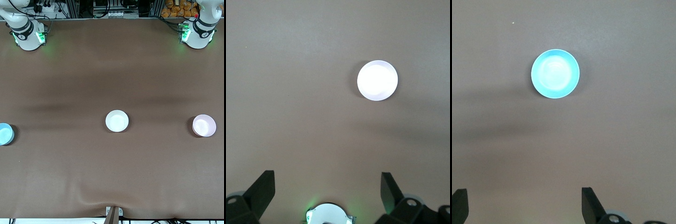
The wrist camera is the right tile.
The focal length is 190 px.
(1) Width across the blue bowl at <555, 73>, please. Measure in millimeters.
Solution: 125 mm
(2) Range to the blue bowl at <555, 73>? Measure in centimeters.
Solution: 51.5 cm
